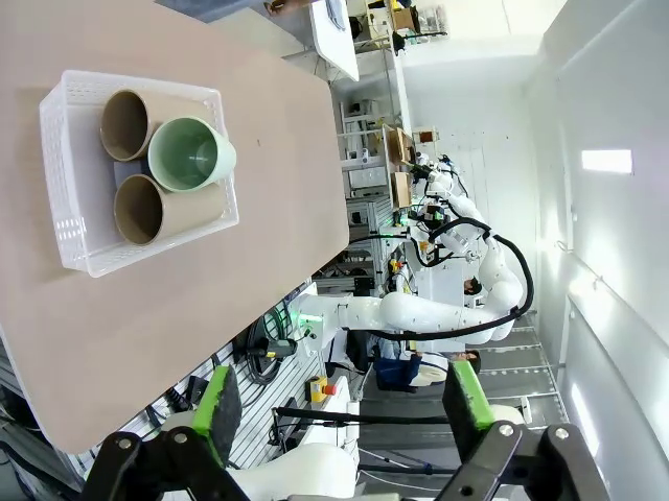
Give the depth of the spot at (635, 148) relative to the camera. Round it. 1.9 meters
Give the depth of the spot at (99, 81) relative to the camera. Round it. 0.4 meters
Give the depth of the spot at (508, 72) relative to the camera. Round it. 3.8 meters
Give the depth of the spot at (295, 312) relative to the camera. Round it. 1.2 meters
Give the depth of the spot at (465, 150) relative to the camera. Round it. 4.6 meters
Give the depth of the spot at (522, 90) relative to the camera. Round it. 4.1 meters
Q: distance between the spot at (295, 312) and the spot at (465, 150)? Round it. 4.1 meters
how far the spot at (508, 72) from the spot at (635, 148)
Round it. 2.4 meters
